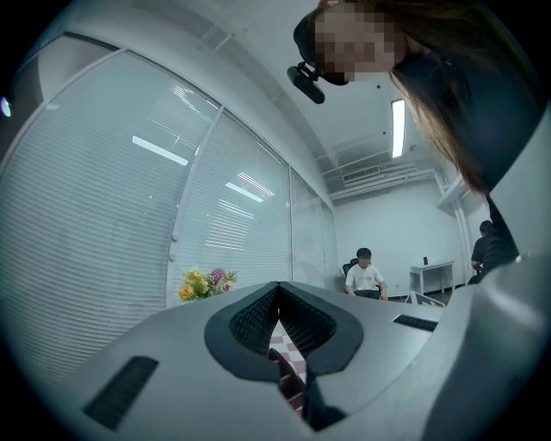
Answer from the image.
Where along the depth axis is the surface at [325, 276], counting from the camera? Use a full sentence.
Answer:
From where the picture was taken, the surface at [325, 276] is about 2.060 m away.
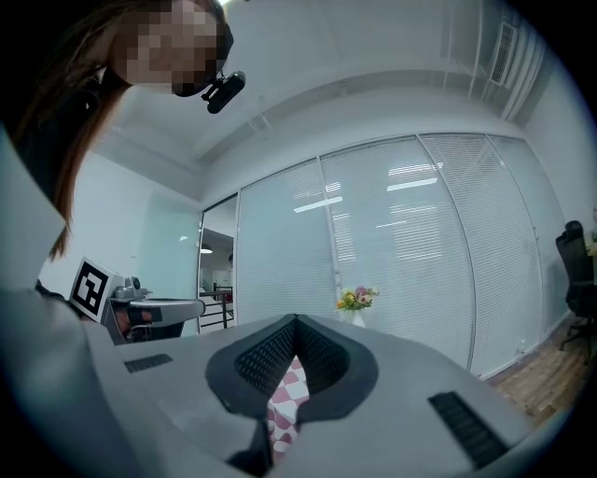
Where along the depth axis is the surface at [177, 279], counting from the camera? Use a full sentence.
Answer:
From where the picture was taken, the surface at [177, 279] is about 1.573 m away.
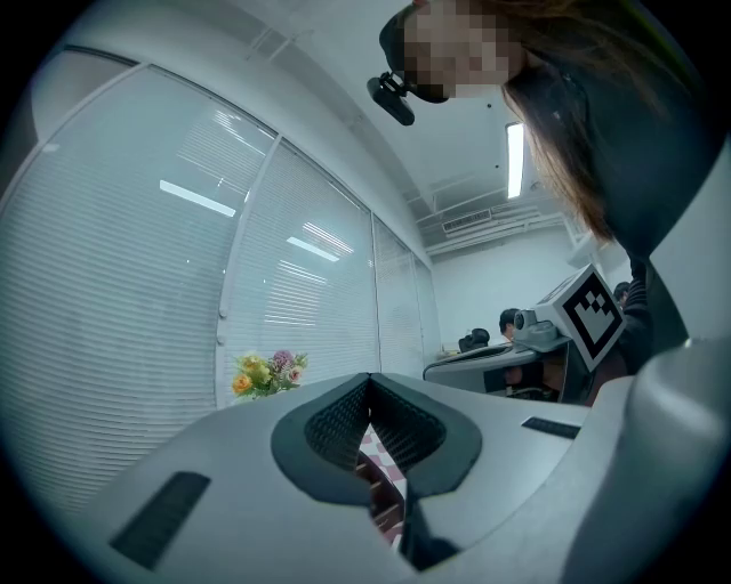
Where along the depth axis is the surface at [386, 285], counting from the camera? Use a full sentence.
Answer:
From where the picture was taken, the surface at [386, 285] is about 1.630 m away.
